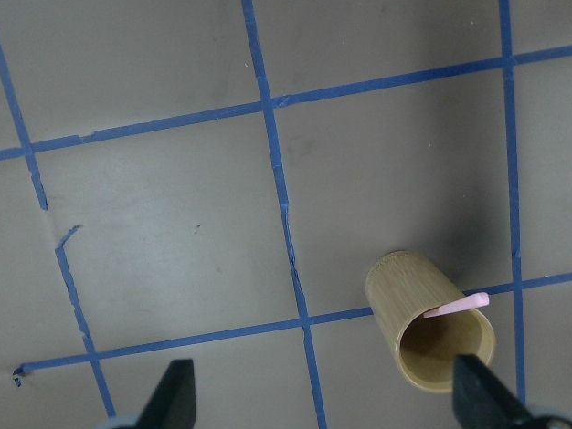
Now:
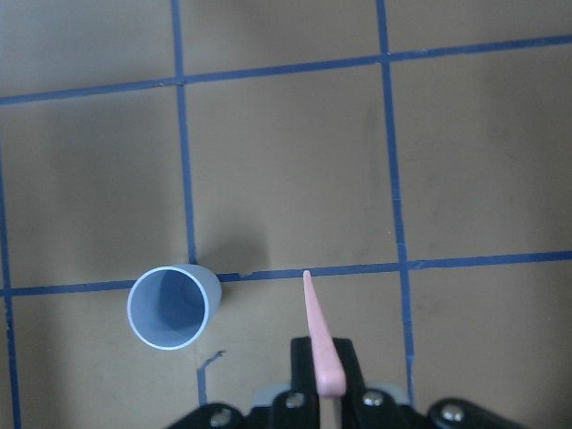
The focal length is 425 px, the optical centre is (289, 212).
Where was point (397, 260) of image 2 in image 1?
[258, 98]
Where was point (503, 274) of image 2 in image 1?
[378, 101]
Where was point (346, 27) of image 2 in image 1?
out of view
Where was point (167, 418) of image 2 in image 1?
[35, 303]
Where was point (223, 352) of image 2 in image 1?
[79, 226]
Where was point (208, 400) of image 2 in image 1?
[75, 278]
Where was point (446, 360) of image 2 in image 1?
[323, 205]
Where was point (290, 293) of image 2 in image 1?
[141, 151]
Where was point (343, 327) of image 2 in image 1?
[208, 182]
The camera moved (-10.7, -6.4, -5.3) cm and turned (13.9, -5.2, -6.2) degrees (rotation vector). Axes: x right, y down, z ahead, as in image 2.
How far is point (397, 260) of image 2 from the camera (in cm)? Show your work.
Same point in image 1: (258, 98)
Lens distortion: small
With the camera's turn undone = (258, 98) rotated by (-13.9, 5.2, 6.2) degrees = (304, 203)
Shift in x = 304 - 397 = -93 px
Pixels from centre = 304 - 289 = 15 px
Depth = (focal length * move right - pixels from centre * move ahead) / shift = (425 * (-10.7) - 15 * (-5.3)) / (-93) = (-4547.5 - (-79.5)) / (-93) = -4468 / (-93) = 48.0 cm
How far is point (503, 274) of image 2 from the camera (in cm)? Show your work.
Same point in image 1: (378, 101)
Lens distortion: small
With the camera's turn undone = (378, 101) rotated by (-13.9, 5.2, 6.2) degrees = (422, 217)
Shift in x = 422 - 503 = -81 px
Pixels from centre = 422 - 289 = 133 px
Depth = (focal length * move right - pixels from centre * move ahead) / shift = (425 * (-10.7) - 133 * (-5.3)) / (-81) = (-4547.5 - (-704.9)) / (-81) = -3842.6 / (-81) = 47.4 cm
